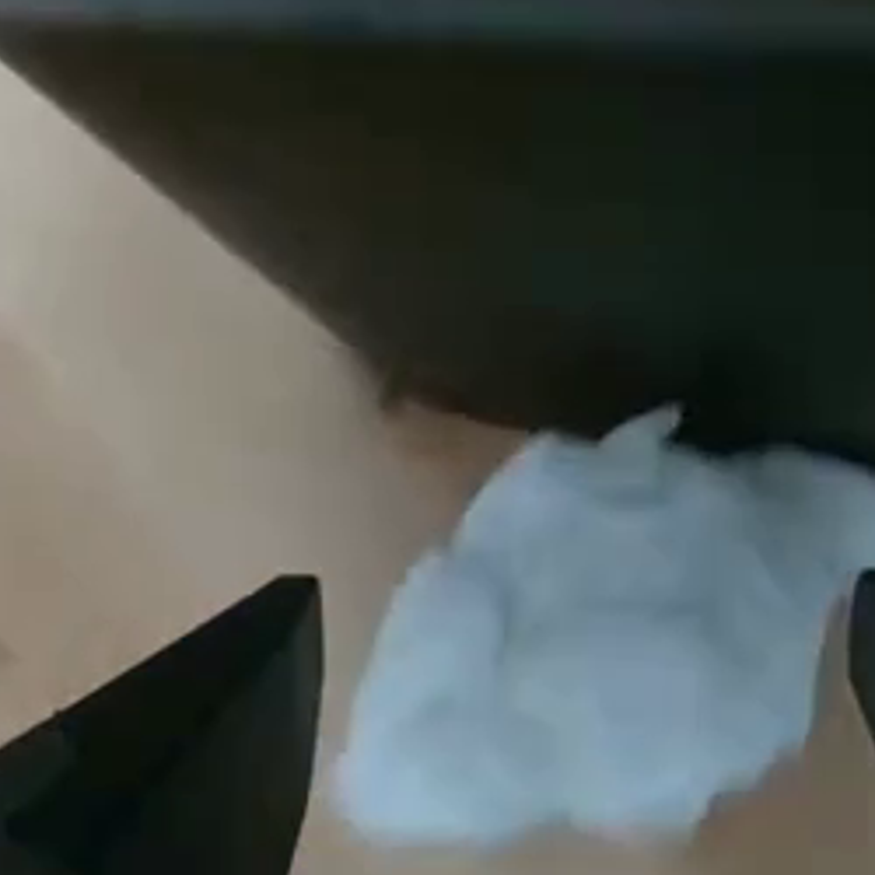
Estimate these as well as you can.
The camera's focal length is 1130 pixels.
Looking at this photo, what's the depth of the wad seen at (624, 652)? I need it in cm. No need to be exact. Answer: Roughly 13 cm from the viewpoint.
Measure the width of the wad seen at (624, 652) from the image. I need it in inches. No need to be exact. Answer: About 2 in.
